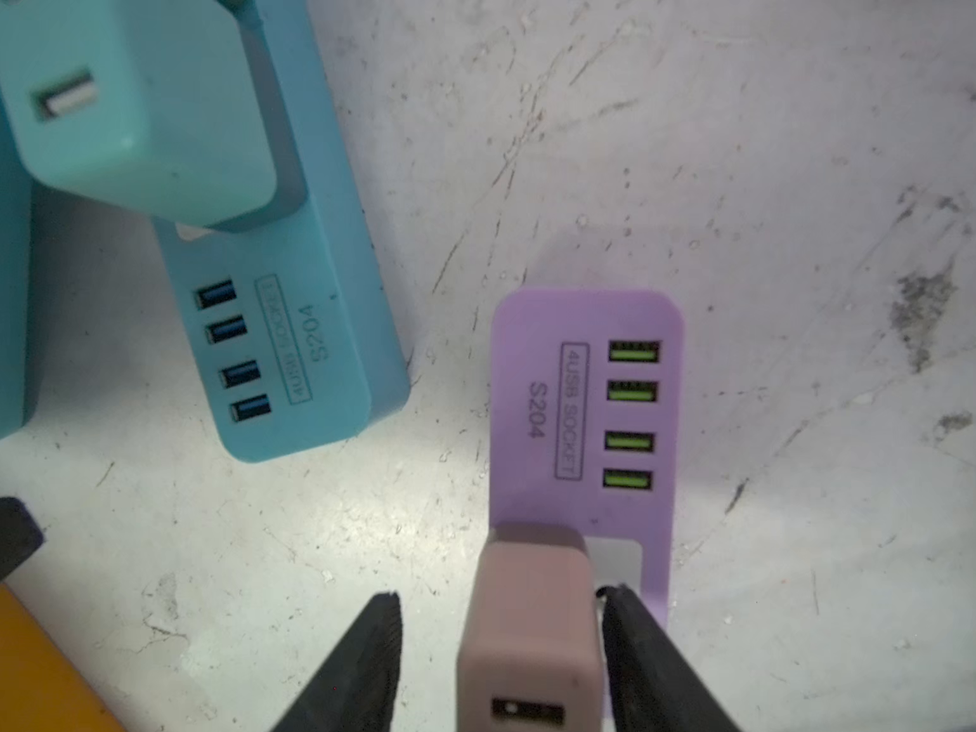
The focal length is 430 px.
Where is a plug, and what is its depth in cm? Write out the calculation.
Position in the image: (529, 667)
Opposite edges: (461, 642), (599, 642)
Size in pixels = 599 - 461 = 138 px
Actual size ~ 2.4 cm
Depth = focal length * actual size / size in pixels = 430 * 2.4 / 138 = 7.5 cm
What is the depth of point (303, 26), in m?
0.131
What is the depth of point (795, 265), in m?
0.129
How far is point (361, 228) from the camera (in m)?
0.137
